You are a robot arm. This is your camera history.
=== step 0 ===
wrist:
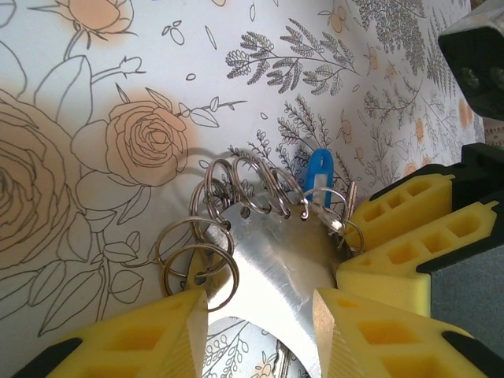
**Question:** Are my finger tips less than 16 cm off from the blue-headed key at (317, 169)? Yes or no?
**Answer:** Yes.

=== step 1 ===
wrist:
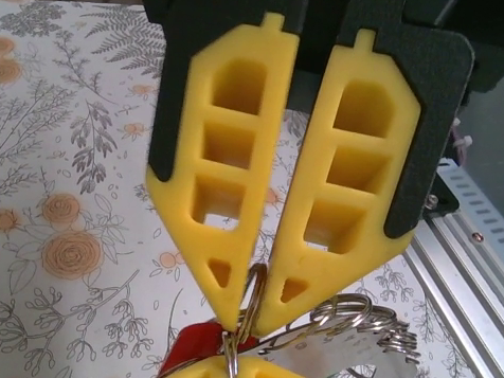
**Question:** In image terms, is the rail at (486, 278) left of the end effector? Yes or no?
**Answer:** No.

